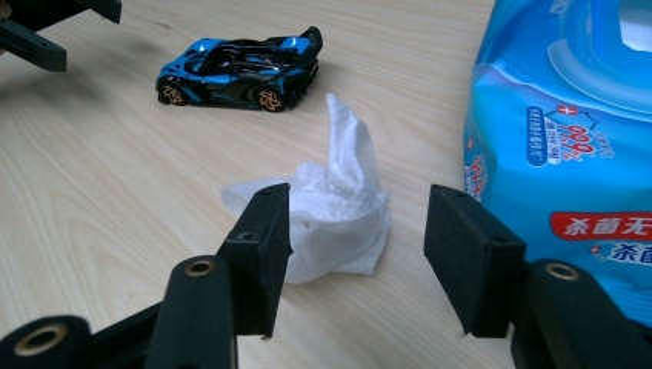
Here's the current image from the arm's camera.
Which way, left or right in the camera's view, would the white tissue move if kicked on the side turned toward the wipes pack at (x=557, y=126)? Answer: Left
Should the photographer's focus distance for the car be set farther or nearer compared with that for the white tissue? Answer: Farther
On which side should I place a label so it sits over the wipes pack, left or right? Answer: Right
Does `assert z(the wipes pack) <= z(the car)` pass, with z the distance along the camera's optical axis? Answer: Yes
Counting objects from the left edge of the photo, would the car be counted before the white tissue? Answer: Yes
